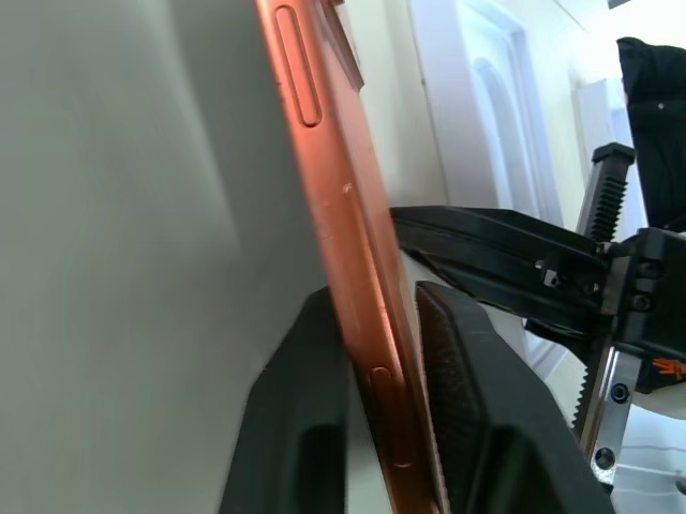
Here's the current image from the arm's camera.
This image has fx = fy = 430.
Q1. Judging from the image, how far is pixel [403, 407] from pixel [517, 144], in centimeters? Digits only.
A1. 21.4

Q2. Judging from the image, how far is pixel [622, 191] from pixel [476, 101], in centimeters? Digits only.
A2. 7.6

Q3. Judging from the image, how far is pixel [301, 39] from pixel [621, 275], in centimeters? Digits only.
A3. 13.1

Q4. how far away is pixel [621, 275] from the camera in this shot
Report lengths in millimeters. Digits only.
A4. 139

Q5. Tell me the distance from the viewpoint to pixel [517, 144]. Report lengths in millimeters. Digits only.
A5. 242

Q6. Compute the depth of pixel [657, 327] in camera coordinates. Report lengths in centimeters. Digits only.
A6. 13.0

